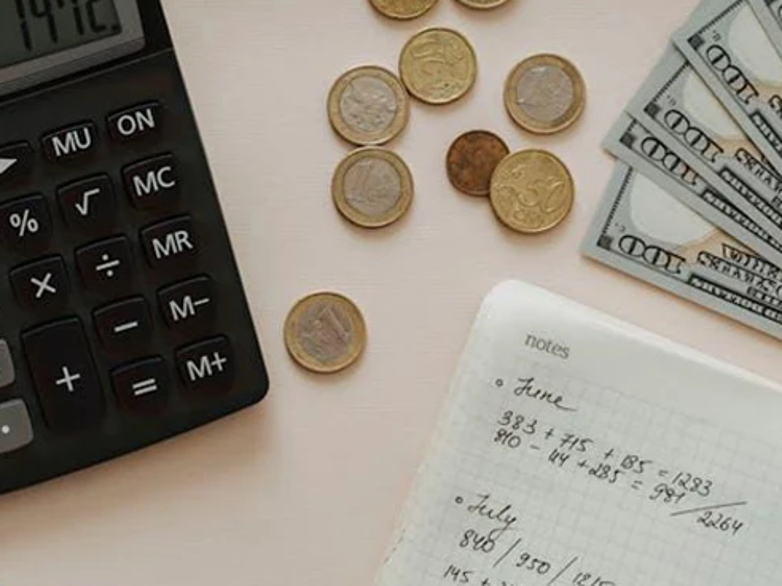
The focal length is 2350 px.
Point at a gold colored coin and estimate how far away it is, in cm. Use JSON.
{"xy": [373, 187], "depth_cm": 66.4}
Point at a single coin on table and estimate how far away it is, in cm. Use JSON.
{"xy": [532, 191], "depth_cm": 66.5}
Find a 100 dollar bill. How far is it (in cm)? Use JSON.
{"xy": [738, 284], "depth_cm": 66.6}
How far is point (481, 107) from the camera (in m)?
0.667
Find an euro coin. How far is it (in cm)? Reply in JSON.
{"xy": [545, 94], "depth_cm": 66.5}
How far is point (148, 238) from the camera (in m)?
0.647
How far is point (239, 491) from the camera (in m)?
0.665
